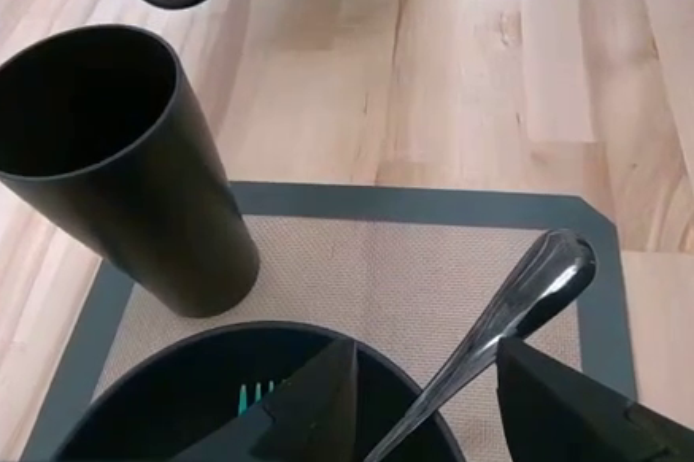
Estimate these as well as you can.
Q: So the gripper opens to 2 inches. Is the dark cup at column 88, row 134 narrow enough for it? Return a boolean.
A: False
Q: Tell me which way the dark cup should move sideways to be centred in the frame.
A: Right.
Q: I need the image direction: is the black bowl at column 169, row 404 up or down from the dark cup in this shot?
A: Down.
